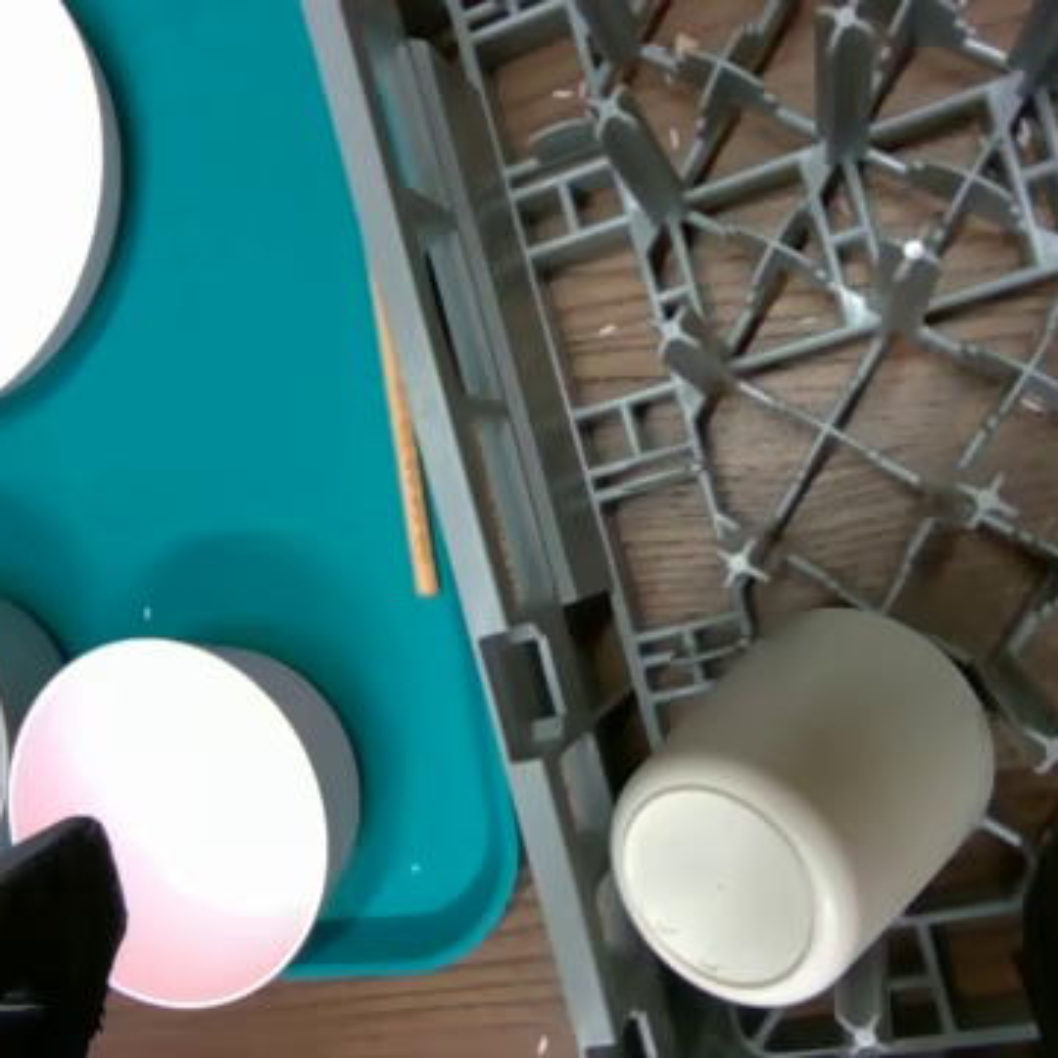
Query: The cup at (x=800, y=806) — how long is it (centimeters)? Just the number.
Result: 9.6
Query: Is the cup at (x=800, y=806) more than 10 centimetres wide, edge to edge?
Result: Nope
